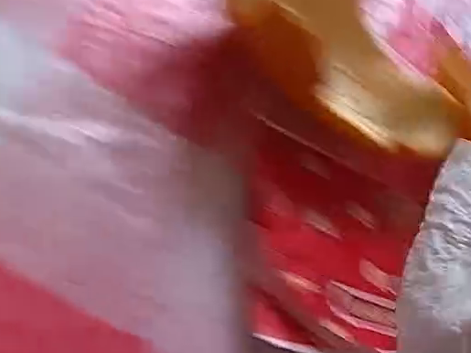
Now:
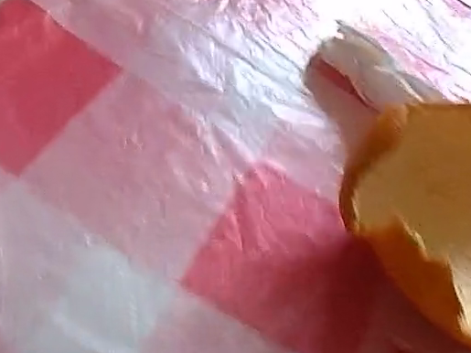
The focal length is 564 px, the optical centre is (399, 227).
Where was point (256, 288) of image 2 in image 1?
[132, 66]
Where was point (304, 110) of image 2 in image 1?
out of view
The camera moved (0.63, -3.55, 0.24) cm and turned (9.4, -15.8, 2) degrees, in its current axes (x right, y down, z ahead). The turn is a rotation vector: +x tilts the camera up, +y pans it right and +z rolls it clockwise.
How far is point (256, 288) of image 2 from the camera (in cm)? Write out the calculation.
Match in image 1: (132, 66)
Lens distortion: too large to triangulate
Estimated depth ≈ 15.3 cm
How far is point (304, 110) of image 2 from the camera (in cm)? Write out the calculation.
Match in image 1: out of view, so can't triangulate
Estimated depth ≈ 20.2 cm
